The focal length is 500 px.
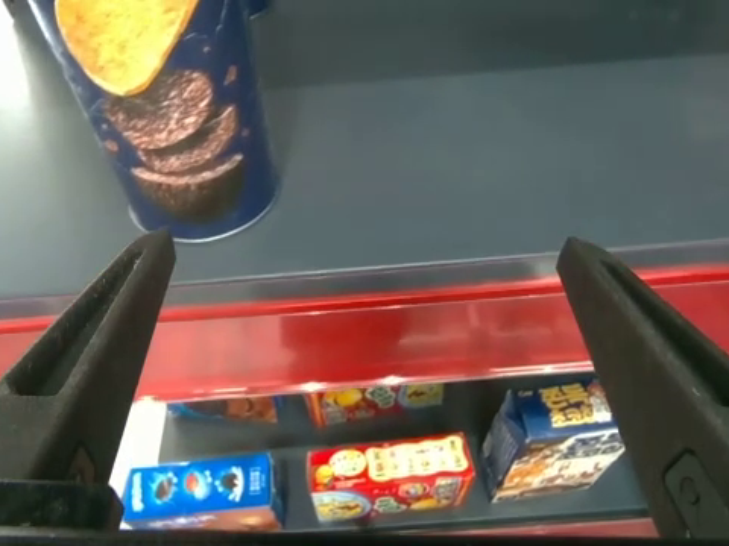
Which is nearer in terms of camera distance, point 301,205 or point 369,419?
point 301,205

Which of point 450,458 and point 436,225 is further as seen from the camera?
point 450,458

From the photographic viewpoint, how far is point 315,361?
0.190 metres

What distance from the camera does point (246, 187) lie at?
19.0cm

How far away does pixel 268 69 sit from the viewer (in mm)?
288

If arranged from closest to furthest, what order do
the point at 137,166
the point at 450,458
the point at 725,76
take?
the point at 137,166, the point at 725,76, the point at 450,458

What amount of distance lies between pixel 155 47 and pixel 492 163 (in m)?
0.148

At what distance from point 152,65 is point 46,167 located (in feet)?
0.420

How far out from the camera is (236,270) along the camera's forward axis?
18.6cm

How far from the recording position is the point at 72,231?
0.663 feet

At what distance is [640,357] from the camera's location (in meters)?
0.097

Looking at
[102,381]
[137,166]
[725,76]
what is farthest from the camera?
[725,76]

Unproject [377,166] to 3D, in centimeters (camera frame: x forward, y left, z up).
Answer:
(22.8, -0.5, 4.9)

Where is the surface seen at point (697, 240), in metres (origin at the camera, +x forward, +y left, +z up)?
(0.197, -0.126, 0.012)

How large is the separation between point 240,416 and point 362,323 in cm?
42.1

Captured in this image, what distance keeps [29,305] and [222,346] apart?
0.245ft

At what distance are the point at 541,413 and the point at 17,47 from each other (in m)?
0.468

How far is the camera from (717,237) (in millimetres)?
198

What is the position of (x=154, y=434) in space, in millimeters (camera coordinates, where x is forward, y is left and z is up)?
(549, 242, -186)

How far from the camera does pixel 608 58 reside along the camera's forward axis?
288 millimetres

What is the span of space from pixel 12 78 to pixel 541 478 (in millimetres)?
519

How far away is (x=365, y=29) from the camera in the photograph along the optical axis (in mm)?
319

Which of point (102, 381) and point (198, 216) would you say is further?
point (198, 216)
